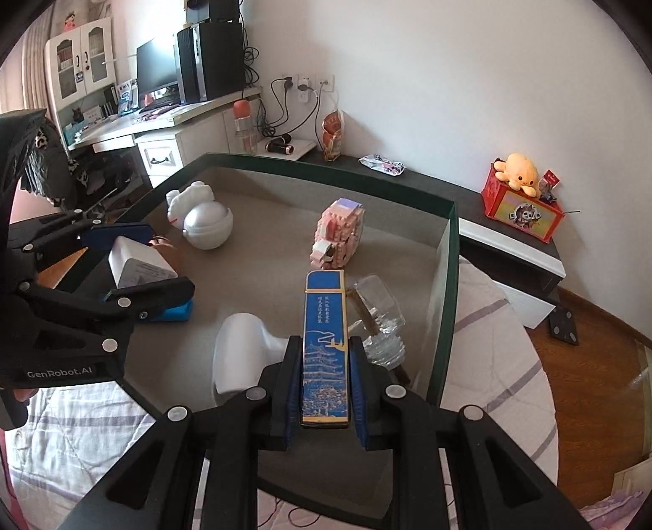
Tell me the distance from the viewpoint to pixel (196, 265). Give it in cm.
approximately 21.6 cm
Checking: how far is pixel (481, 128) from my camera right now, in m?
approximately 0.817 m
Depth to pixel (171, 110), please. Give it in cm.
approximately 79.6 cm
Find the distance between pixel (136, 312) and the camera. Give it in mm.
approximately 99 mm
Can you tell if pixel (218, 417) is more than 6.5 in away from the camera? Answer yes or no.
no
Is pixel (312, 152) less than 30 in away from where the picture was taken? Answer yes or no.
no
